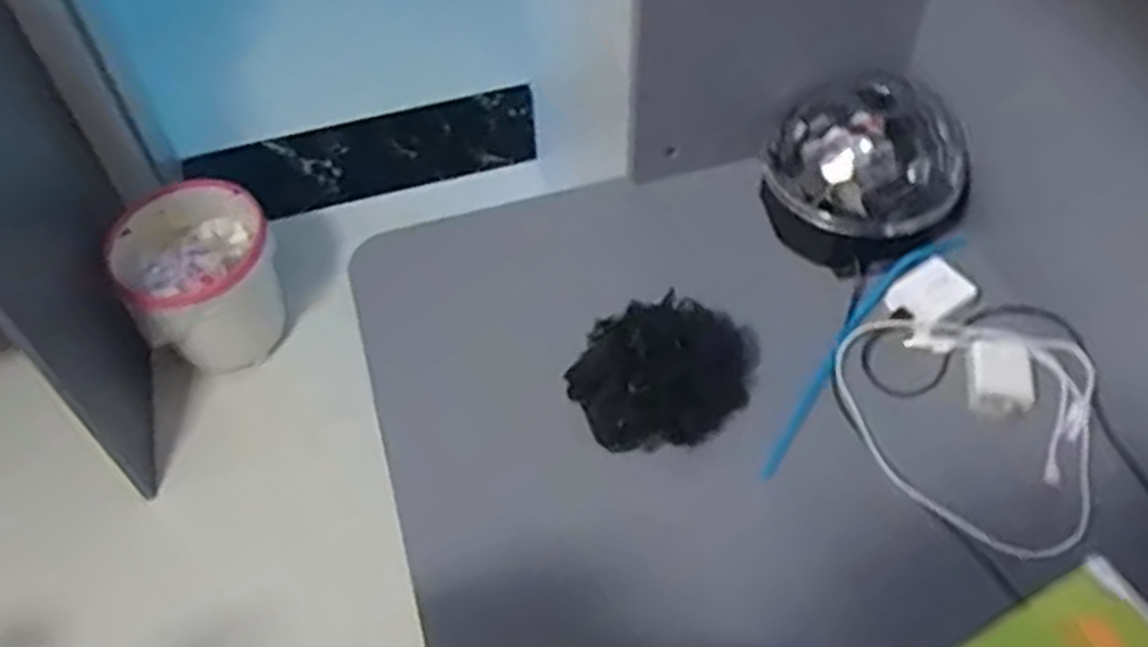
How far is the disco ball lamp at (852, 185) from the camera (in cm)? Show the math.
Edge pixels: (761, 173), (970, 173)
Real size ≈ 17.3 cm
Apparent size = 970 - 761 = 209 px
Focal length ≈ 960 px
Distance = focal length · real size / apparent size = 960 · 17.3 / 209 = 79.5 cm
